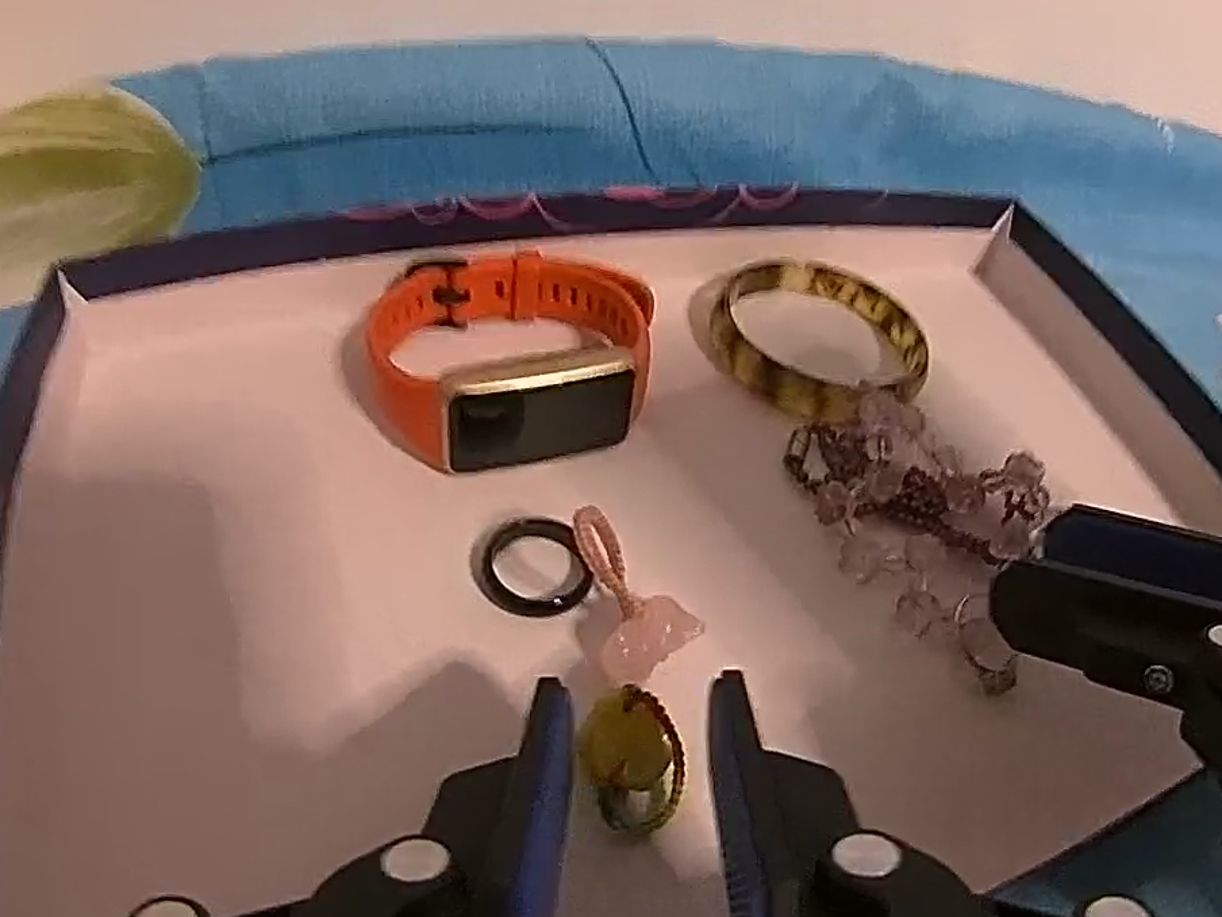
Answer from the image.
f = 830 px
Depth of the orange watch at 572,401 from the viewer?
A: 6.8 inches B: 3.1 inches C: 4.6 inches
A
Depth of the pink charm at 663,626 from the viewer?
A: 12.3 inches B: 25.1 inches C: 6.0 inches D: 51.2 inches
C
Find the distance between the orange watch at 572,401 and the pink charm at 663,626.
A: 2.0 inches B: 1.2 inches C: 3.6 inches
A
